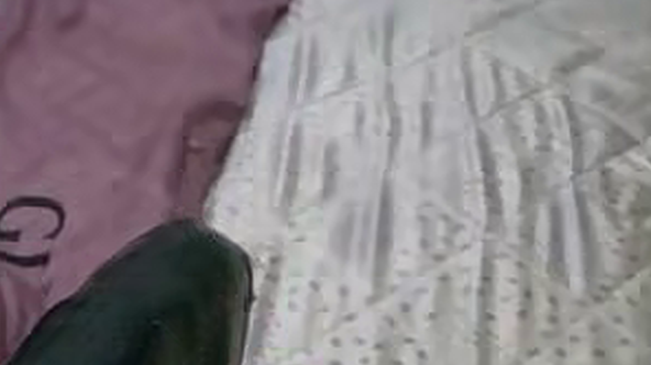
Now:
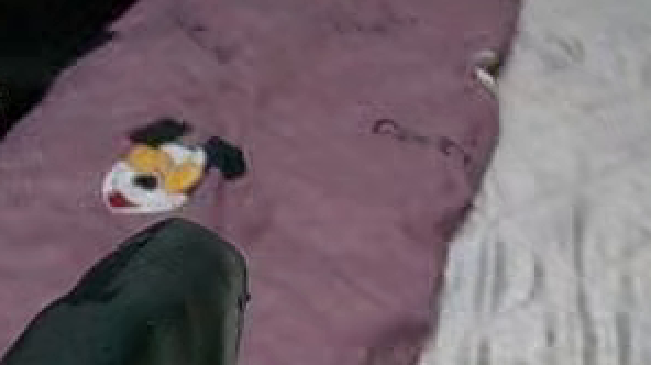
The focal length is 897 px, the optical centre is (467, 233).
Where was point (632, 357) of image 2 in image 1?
[433, 135]
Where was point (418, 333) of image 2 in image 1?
[235, 112]
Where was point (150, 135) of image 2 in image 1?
out of view
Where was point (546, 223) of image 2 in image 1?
[358, 25]
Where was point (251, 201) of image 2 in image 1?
out of view
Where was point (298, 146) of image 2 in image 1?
out of view
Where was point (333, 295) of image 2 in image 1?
[149, 76]
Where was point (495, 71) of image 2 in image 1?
out of view
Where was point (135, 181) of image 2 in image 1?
out of view
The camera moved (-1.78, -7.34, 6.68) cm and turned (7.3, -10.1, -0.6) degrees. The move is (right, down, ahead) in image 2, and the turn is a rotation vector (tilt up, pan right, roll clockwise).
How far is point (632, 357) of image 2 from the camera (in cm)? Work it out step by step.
Same point in image 1: (433, 135)
Lens distortion: small
Corrected for the turn = (433, 135) rotated by (-7.3, 10.1, 0.6) degrees = (592, 250)
Parallax in y = 250 - 357 = -107 px
Pixels from centre = 250 - 233 = 17 px
Depth = (focal length · move down - pixels from centre · move ahead) / parallax = (897 · (-7.34) - 17 · 6.68) / (-107) = (-6583.98 - 113.56) / (-107) = -6697.54 / (-107) = 62.6 cm
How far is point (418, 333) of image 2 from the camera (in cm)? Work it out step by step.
Same point in image 1: (235, 112)
Lens distortion: small
Corrected for the turn = (235, 112) rotated by (-7.3, 10.1, 0.6) degrees = (400, 228)
Parallax in y = 228 - 333 = -105 px
Pixels from centre = 228 - 233 = -5 px
Depth = (focal length · move down - pixels from centre · move ahead) / parallax = (897 · (-7.34) - (-5) · 6.68) / (-105) = (-6583.98 - (-33.4)) / (-105) = -6550.58 / (-105) = 62.4 cm
